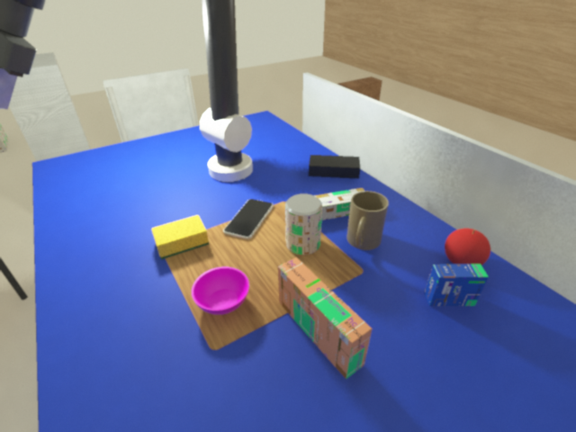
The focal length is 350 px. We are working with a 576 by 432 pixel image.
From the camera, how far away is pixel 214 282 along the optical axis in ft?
2.138

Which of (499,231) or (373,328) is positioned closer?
(373,328)

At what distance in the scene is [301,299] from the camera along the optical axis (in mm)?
542

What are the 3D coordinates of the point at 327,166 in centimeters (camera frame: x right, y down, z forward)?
(10.8, -13.8, 96.6)

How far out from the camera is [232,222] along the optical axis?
2.652ft

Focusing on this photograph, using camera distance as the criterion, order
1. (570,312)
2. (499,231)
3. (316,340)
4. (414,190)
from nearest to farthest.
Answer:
(316,340)
(570,312)
(499,231)
(414,190)

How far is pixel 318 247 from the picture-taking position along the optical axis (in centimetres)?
73.4

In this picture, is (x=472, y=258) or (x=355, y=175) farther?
(x=355, y=175)

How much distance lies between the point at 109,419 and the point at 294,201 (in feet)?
1.502

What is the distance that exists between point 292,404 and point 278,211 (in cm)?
45.8

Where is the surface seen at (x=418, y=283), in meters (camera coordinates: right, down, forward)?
(0.250, 0.128, 0.666)

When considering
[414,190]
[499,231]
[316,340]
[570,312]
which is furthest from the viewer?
[414,190]

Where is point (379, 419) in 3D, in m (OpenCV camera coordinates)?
(0.124, 0.276, 0.471)

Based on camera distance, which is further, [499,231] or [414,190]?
[414,190]

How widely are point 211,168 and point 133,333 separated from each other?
0.508 metres

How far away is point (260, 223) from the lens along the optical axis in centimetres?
80.9

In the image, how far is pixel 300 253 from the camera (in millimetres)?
722

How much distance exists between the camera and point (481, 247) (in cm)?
64.9

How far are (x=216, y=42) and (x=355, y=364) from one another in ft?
2.374

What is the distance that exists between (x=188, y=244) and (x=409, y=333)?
0.460 m

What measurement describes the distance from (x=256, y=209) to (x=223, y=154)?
205 mm

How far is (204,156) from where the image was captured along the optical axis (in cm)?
110.1

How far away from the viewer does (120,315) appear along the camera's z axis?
61.4 cm
